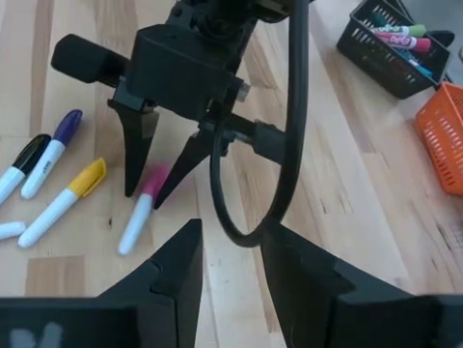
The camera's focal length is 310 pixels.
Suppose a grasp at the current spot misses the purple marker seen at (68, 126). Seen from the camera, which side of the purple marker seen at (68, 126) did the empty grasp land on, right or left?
right
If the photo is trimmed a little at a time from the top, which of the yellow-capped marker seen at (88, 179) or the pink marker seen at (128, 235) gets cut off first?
the yellow-capped marker
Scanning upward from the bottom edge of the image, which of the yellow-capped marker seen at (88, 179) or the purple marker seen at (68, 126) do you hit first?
the yellow-capped marker
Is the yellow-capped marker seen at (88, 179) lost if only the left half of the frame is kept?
no
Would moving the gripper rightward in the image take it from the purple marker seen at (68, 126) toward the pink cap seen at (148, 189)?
yes
